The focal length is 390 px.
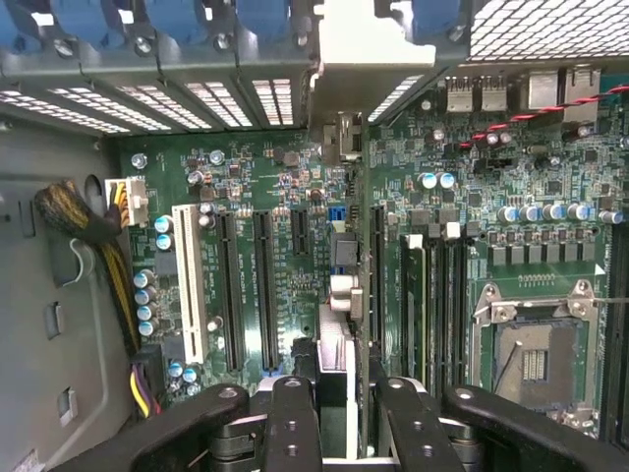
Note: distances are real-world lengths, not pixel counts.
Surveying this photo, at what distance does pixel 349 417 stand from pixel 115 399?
0.148 metres

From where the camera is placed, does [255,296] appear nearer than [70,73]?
No

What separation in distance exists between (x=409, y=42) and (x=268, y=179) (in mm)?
124

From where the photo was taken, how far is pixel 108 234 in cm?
15.8

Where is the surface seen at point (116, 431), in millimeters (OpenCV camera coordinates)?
(-103, 99, 200)

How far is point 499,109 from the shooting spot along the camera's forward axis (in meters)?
0.194

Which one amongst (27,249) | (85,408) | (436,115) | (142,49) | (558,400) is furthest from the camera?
(558,400)

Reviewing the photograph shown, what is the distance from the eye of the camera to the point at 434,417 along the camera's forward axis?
90mm

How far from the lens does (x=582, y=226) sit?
8.67 inches

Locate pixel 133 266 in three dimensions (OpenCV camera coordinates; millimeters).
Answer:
(-100, 14, 213)

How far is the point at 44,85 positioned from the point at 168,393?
17.3 cm

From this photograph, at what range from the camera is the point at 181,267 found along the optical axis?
0.202 m

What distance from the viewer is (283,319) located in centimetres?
22.0

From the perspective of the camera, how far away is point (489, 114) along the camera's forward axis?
209 millimetres

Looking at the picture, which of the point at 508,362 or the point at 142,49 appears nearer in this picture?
the point at 142,49

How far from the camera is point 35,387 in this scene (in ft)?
0.478

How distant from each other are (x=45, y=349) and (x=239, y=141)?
13.0 cm

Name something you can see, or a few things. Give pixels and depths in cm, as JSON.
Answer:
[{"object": "gpu", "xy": [334, 338], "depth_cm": 13.2}, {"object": "motherboard", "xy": [276, 196], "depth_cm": 21.2}]
